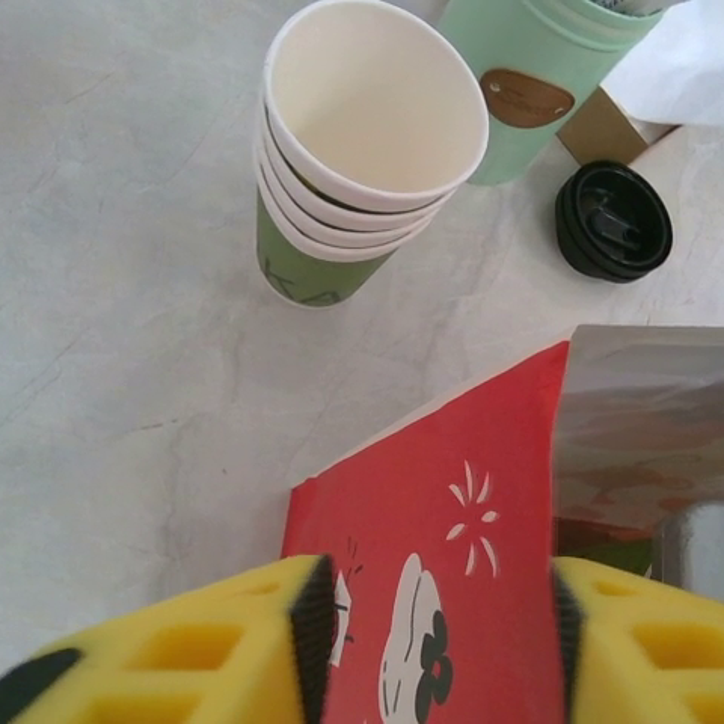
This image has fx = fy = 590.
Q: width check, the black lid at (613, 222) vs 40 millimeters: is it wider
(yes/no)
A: Yes
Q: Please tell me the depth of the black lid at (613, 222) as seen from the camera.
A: The camera sees the black lid at (613, 222) at a depth of 17 inches.
